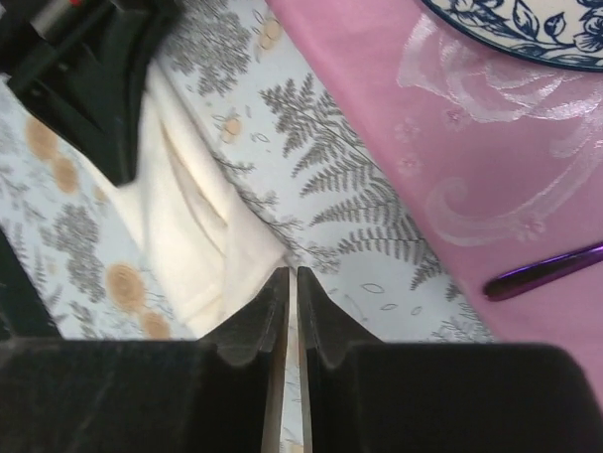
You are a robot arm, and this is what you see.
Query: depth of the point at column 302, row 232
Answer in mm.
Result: About 233 mm.
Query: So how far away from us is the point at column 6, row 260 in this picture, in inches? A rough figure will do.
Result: Looks like 15 in.
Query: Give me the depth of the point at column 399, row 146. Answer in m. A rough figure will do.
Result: Maybe 0.19 m.
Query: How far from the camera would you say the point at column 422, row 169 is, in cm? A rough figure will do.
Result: 19 cm, roughly.
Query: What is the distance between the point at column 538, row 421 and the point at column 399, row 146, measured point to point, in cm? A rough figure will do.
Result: It's about 17 cm.
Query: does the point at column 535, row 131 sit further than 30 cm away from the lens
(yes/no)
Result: No.
